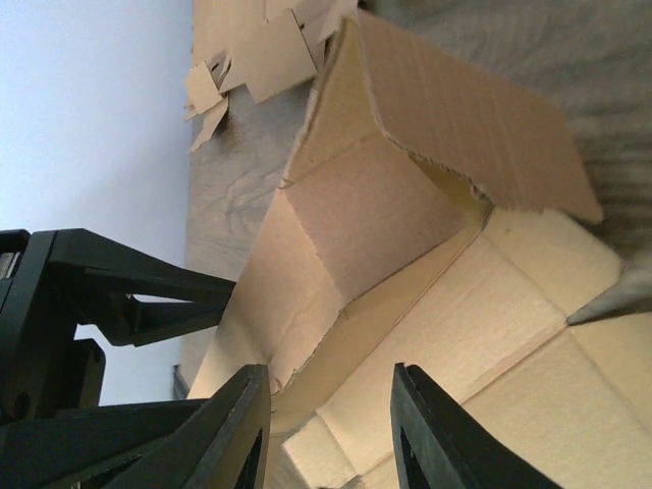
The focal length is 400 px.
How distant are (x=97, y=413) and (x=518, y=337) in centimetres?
15.8

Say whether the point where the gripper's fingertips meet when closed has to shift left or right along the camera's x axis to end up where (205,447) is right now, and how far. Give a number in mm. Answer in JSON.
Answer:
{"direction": "left", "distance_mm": 19}

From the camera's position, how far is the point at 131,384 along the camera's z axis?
706mm

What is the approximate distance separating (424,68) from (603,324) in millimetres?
109

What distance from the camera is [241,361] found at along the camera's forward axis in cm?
16.0

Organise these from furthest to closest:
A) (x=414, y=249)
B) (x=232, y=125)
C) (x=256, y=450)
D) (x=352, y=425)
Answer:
(x=232, y=125), (x=352, y=425), (x=414, y=249), (x=256, y=450)

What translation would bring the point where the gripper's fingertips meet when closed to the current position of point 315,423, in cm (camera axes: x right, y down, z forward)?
(-0.8, 10.0, 20.3)

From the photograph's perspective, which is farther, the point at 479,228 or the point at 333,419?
the point at 333,419

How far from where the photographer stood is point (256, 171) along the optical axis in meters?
0.421

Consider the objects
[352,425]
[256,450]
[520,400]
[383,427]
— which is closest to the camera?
[256,450]

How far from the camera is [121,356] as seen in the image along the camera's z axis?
69.1cm

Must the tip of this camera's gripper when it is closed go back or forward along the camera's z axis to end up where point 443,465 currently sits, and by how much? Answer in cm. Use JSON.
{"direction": "back", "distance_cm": 3.8}

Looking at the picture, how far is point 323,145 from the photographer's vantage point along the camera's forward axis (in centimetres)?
12.5

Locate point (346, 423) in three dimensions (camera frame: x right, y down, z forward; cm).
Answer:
(1.5, 12.0, 26.6)

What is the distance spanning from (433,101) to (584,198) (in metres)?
0.068

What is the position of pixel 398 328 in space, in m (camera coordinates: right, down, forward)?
(0.043, 0.048, 0.227)

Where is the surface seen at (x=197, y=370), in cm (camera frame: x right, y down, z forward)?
(-19.2, 19.0, 59.8)

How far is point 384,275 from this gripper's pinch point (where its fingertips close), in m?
0.031

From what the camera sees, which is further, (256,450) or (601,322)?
(601,322)

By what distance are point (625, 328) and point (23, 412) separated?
0.198 m

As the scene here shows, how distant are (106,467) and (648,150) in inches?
7.79

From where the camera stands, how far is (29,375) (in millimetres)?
127

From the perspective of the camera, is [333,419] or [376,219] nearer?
[376,219]

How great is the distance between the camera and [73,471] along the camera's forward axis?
0.358ft

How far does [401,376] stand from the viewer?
85 millimetres

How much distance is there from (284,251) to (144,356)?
0.688 meters

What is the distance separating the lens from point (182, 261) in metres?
0.732
